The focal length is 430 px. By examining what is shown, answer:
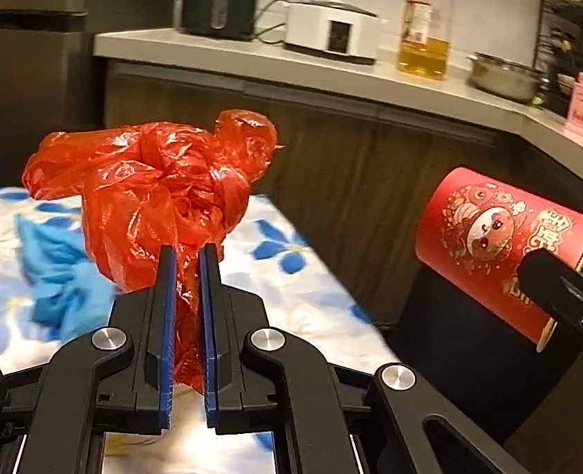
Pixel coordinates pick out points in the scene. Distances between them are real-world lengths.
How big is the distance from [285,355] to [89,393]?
0.036 m

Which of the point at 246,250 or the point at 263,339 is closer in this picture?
the point at 263,339

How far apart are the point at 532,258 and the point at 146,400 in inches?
5.69

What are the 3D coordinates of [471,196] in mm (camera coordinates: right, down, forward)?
(85, -15, 184)

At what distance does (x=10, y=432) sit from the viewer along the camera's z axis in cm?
5.9

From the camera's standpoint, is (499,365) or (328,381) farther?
(499,365)

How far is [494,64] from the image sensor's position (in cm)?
109.8

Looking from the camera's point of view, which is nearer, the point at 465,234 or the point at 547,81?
the point at 465,234

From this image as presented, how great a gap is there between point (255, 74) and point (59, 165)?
2.374ft

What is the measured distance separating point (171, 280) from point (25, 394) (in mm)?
46

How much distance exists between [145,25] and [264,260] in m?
0.905

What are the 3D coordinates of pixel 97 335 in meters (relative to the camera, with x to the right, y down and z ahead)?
(-0.037, 0.021, 0.076)

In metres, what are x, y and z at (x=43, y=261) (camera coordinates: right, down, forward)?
(-0.195, 0.026, 0.296)

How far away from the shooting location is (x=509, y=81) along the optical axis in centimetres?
109.0

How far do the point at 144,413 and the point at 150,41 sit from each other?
0.875 meters

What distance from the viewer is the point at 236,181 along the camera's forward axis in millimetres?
170

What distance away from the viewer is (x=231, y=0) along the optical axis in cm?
100.3

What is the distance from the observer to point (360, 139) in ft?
2.895

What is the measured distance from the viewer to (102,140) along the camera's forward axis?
0.508 feet

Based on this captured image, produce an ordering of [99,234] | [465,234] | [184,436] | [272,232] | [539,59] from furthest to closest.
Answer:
1. [539,59]
2. [272,232]
3. [184,436]
4. [465,234]
5. [99,234]

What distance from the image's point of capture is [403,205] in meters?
0.952

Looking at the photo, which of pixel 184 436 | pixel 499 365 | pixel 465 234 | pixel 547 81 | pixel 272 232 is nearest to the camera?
pixel 465 234

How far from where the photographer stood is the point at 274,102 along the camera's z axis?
85.0 cm
